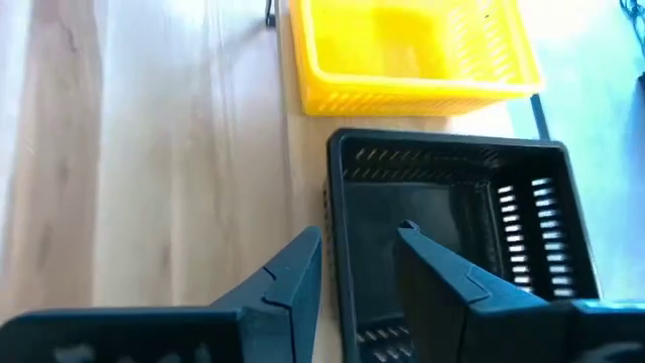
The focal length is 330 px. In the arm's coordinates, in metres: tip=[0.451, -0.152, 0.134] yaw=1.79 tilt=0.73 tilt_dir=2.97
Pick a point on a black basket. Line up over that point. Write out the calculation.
Black basket: pixel (460, 217)
Going straight down, the gripper lands at: (280, 262)
Error right in the picture ≈ 0.159 m
Error up in the picture ≈ 0.043 m
Picture right, in the arm's axes = (cos(yaw), sin(yaw)) = (cos(1.79), sin(1.79)) = (-0.217, 0.976)
Picture up, in the arm's axes = (-sin(yaw), cos(yaw)) = (-0.976, -0.217)
Move = error right · picture right + error up · picture up = 0.159 · (-0.217, 0.976) + 0.043 · (-0.976, -0.217) = (-0.076, 0.146) m
Target = tip + move = (0.451, -0.152) + (-0.076, 0.146) = (0.375, -0.006) m
Length of the move = √((-0.076)² + 0.146²) = 0.165 m
Lined up already (within 0.02 m)? 0.165 ≥ 0.02, so no
